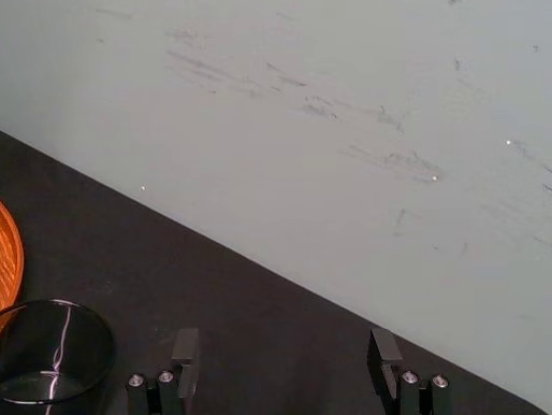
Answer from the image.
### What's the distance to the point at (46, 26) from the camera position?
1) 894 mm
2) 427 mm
2) 427 mm

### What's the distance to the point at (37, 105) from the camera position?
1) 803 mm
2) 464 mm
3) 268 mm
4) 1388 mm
2) 464 mm

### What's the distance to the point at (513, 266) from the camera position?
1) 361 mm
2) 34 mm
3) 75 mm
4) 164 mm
1) 361 mm

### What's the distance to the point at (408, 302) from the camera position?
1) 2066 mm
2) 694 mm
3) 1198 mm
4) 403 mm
4) 403 mm

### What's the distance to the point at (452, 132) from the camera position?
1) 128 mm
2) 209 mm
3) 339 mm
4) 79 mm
3) 339 mm

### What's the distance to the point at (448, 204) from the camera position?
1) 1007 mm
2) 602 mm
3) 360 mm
3) 360 mm

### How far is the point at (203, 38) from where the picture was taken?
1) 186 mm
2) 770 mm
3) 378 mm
3) 378 mm

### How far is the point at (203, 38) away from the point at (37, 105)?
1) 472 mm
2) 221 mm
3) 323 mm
2) 221 mm

